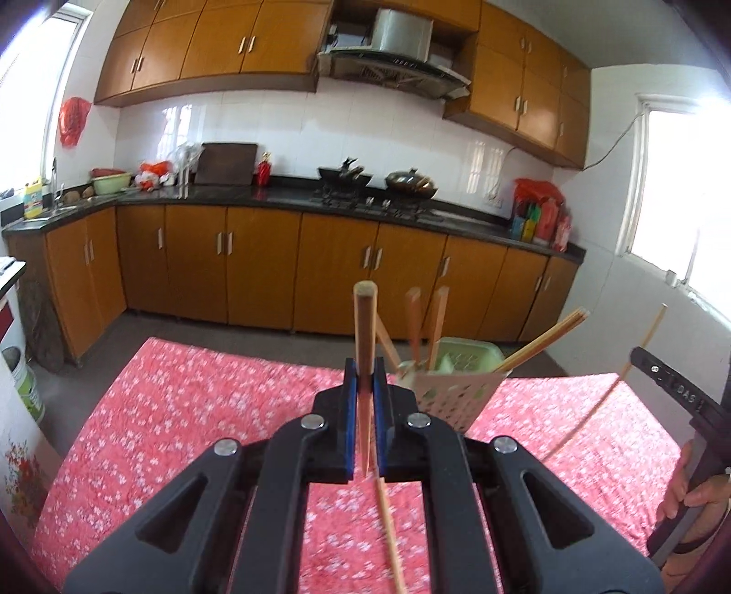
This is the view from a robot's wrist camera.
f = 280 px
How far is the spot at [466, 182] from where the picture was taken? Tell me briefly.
Close to 188 centimeters.
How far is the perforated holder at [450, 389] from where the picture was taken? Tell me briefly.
Close to 31 centimeters.
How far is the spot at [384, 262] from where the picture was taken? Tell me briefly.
Close to 146 centimeters.
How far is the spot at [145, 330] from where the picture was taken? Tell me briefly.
Close to 130 centimeters.
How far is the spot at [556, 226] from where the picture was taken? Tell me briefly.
Close to 168 centimeters.
